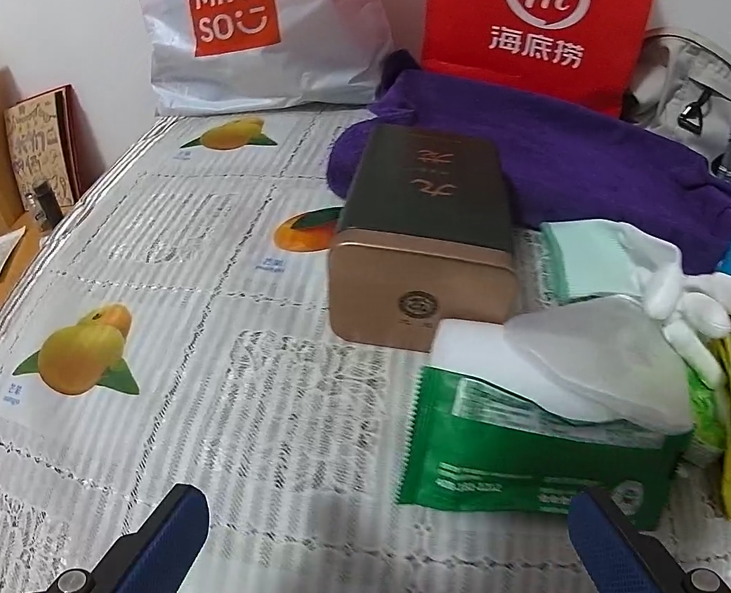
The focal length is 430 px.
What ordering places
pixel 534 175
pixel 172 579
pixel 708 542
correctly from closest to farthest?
1. pixel 172 579
2. pixel 708 542
3. pixel 534 175

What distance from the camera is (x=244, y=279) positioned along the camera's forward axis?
9.51 inches

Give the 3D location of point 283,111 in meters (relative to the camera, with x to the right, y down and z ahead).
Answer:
(-0.082, -0.186, 0.399)

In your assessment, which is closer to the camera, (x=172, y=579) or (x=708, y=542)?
(x=172, y=579)

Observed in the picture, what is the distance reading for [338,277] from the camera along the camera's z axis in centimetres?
18.3

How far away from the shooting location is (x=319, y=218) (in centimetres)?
28.0

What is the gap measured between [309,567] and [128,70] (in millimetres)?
688

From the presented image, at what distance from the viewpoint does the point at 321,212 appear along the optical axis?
0.28m

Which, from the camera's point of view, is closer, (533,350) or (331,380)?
(533,350)

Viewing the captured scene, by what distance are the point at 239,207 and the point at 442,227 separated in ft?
0.55

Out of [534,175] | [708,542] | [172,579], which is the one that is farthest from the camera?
[534,175]

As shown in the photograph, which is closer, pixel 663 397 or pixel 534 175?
pixel 663 397

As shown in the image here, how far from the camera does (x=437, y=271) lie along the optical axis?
0.569 ft

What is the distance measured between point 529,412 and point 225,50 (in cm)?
37.6

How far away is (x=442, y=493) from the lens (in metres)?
0.15

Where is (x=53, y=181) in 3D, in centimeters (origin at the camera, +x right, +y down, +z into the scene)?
(-53.9, -22.4, 59.1)

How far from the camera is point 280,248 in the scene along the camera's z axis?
26.0 centimetres

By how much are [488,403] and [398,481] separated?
0.05 m

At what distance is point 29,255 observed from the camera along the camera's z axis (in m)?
0.53

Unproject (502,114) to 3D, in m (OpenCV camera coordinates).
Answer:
(0.135, -0.191, 0.400)

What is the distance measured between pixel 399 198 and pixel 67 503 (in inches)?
8.16

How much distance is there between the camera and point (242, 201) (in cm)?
29.4

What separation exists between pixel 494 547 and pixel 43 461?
0.21m
